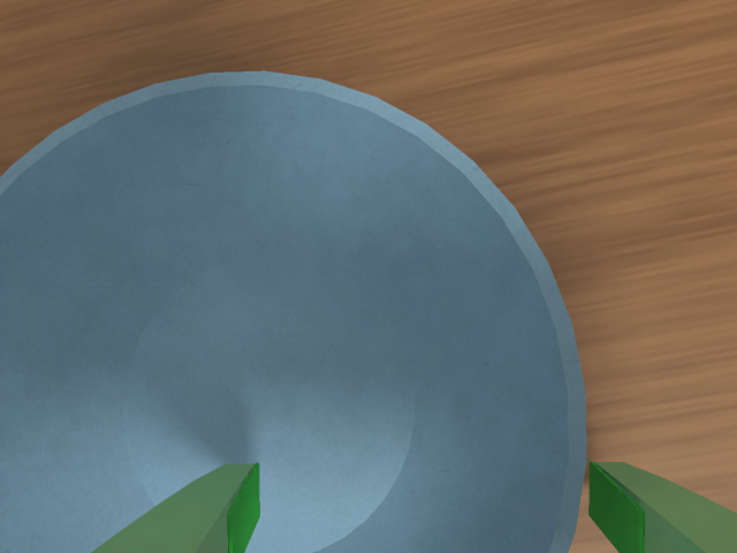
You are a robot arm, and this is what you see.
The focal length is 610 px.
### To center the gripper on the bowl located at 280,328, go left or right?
left

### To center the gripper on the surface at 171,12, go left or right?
left

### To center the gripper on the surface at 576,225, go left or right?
right

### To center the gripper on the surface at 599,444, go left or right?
right

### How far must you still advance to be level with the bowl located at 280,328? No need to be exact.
~2 cm

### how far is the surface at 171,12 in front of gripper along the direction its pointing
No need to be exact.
~5 cm

